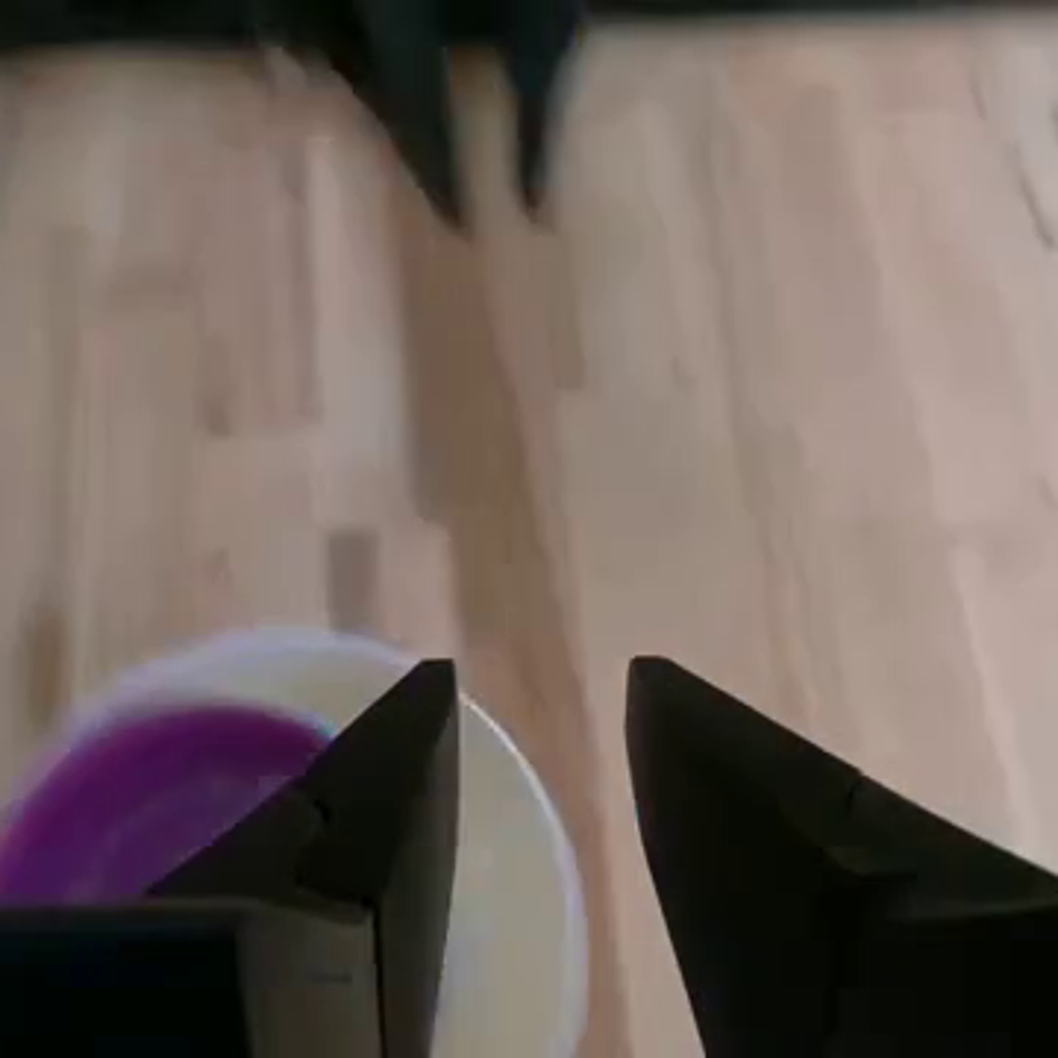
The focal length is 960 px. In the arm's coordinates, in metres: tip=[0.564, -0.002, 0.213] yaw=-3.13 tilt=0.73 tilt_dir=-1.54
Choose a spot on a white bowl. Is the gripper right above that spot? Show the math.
White bowl: at (518, 880)
Where the gripper would land: (505, 811)
Offset right in the image ≈ 0.004 m
Offset up in the image ≈ -0.017 m
Image right, in the arm's axes = (cos(yaw), sin(yaw)) = (cos(-3.13), sin(-3.13)) = (-1.000, -0.012)
Image up, in the arm's axes = (-sin(yaw), cos(yaw)) = (0.012, -1.000)
Move = offset right × image right + offset up × image up = 0.004 × (-1.000, -0.012) + (-0.017) × (0.012, -1.000) = (-0.004, 0.017) m
Goal = tip + move = (0.564, -0.002) + (-0.004, 0.017) = (0.560, 0.015) m
Distance to move = √((-0.004)² + 0.017²) = 0.017 m
Lined up (within 0.02 m)? 0.017 < 0.02, so yes
